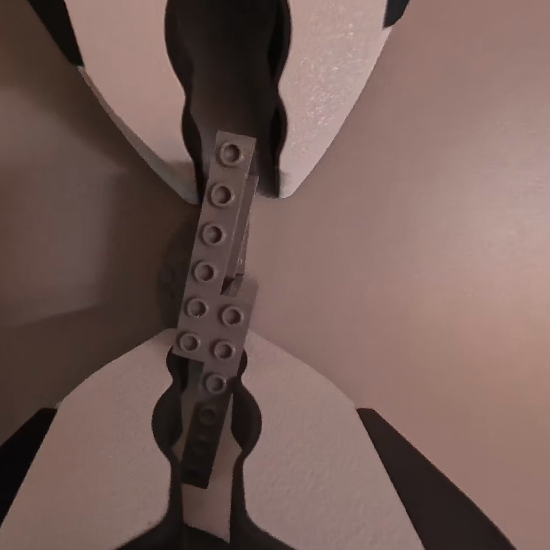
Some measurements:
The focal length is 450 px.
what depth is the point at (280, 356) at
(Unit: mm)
Approximately 112 mm.
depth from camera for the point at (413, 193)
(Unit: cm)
Approximately 17.0 cm.
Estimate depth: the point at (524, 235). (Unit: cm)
Approximately 17.4 cm.
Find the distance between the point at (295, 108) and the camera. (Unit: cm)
Approximately 13.0 cm.
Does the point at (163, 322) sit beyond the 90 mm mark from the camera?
Yes.
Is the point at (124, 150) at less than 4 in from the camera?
No.
